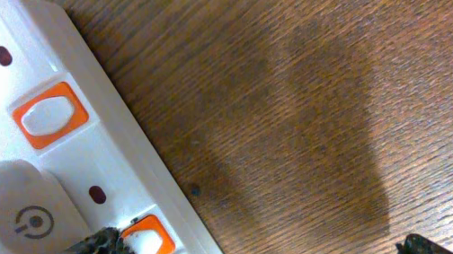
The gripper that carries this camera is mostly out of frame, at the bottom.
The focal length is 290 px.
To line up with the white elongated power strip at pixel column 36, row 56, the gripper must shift left.
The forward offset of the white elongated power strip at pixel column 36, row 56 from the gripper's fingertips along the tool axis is 0.027 m.
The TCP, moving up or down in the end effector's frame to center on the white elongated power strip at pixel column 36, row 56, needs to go 0.056 m up.
